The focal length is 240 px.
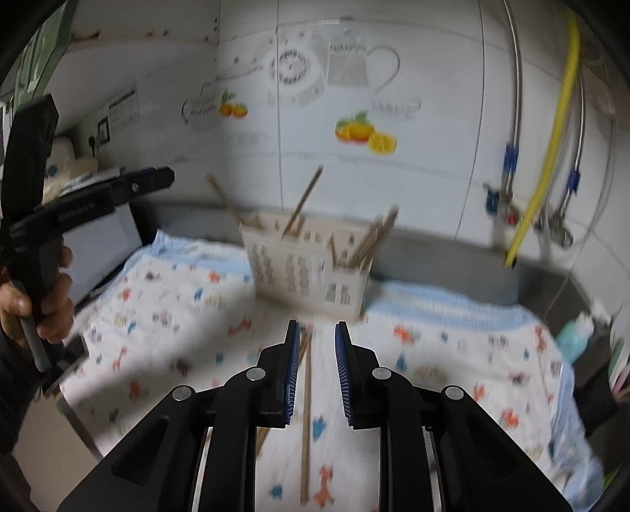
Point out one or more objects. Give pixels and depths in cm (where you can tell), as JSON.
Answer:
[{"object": "cream slotted utensil holder", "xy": [307, 264], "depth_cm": 32.9}, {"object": "grey box", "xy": [99, 244]}, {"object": "patterned baby cloth", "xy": [158, 315], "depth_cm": 38.3}, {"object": "teal bottle", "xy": [575, 335]}]

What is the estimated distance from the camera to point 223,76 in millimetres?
322

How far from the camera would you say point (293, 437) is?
0.779 feet

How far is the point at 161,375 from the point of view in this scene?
0.950ft

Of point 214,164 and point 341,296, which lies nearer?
point 341,296

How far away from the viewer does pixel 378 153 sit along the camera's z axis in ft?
1.142

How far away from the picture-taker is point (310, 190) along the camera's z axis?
16.24 inches

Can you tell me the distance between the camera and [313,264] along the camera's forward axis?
325mm

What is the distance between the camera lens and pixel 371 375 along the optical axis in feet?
0.258

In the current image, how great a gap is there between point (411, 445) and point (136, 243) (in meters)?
0.730

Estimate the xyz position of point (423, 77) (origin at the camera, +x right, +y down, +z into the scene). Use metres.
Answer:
(0.161, -0.281, 0.249)

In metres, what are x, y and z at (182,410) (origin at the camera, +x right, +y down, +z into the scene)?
(-0.041, 0.044, 0.057)

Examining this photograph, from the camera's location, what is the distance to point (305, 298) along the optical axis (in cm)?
37.5

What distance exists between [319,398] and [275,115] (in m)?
0.444

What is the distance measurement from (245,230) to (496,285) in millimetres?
470

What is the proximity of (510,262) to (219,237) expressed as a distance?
60.9 cm

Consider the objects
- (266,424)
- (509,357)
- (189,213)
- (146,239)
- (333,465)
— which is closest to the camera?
(266,424)

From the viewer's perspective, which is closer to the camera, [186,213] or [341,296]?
[341,296]
